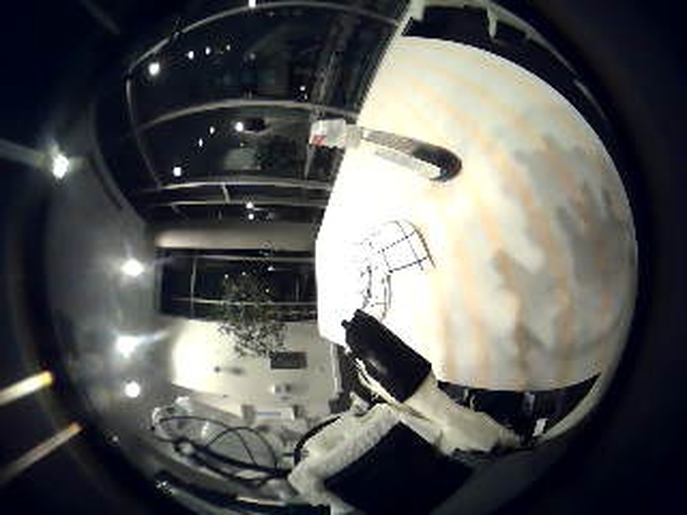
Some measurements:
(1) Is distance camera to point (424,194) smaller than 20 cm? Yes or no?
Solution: No.
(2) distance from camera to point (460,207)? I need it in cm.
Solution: 22.2 cm.
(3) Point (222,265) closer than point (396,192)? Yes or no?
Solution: No.
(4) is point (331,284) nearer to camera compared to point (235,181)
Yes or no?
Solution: Yes.
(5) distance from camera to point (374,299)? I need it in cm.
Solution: 45.0 cm.
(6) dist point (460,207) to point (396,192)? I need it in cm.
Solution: 20.4 cm.
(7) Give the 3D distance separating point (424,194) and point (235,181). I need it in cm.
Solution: 291.5 cm.
